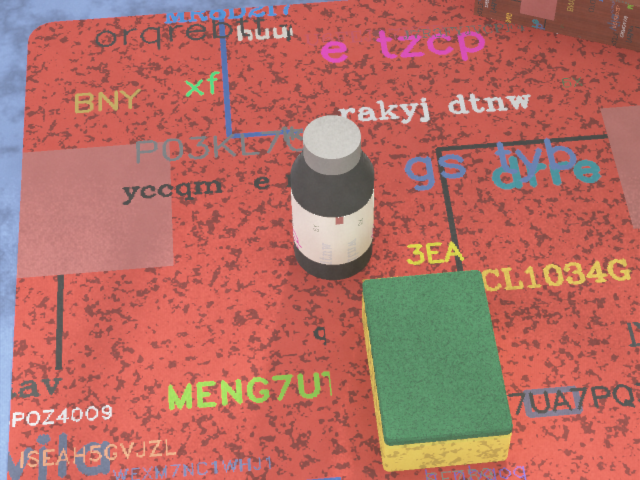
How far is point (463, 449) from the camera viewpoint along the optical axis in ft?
2.358

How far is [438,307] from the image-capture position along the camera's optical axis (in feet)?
2.467

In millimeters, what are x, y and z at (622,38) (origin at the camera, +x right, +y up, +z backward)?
(190, 127, -903)

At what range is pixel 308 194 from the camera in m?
0.753

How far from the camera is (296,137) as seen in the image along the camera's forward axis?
2.852ft

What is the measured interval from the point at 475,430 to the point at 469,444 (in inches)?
0.45

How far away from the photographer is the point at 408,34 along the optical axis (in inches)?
36.25

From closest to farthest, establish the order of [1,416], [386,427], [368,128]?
[386,427] < [1,416] < [368,128]

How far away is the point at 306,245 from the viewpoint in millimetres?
788

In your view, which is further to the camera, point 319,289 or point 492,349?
point 319,289

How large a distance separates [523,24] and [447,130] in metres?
0.103

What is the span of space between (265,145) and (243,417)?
7.41 inches

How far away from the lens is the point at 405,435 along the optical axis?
0.706 m

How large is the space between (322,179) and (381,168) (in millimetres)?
114

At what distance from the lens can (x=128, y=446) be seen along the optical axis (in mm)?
743

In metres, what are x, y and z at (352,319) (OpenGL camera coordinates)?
(0.018, -0.044, -0.789)

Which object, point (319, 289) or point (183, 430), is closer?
point (183, 430)
